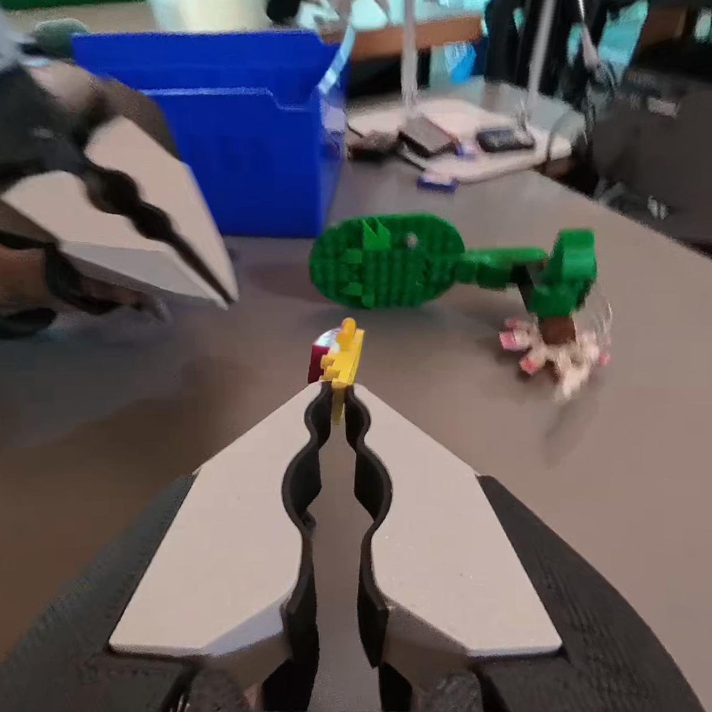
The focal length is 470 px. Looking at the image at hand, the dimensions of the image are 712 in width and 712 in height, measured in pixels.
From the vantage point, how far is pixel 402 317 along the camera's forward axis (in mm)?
318

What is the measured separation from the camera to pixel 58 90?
0.735 ft

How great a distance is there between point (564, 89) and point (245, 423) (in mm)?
2534

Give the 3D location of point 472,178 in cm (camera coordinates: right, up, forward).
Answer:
(11.0, 16.3, 48.5)

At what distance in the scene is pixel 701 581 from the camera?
179 mm

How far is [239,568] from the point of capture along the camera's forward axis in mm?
71

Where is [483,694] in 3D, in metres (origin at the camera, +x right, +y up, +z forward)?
(0.017, -0.044, 0.054)

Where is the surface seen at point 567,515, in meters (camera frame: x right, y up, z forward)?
(0.094, -0.072, 0.202)

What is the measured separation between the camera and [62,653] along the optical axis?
57 mm

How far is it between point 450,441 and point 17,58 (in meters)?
0.266

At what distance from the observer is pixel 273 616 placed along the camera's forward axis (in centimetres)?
6.3

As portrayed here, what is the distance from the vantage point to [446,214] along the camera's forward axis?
17.10 inches

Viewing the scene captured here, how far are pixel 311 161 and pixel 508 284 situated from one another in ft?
0.548

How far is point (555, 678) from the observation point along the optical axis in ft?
0.182

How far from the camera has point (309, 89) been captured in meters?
0.515

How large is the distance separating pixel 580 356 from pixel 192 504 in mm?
213
